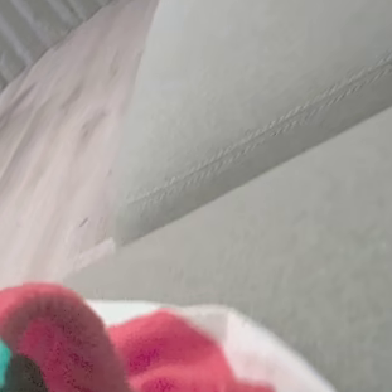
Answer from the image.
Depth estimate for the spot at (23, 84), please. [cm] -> ~348.9 centimetres
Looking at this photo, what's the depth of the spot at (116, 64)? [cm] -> ~246.9 centimetres
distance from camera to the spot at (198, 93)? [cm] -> ~63.1 centimetres
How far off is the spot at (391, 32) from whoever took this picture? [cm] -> ~54.6 centimetres
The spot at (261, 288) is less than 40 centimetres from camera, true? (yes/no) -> Yes
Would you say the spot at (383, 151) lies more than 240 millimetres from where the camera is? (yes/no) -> Yes
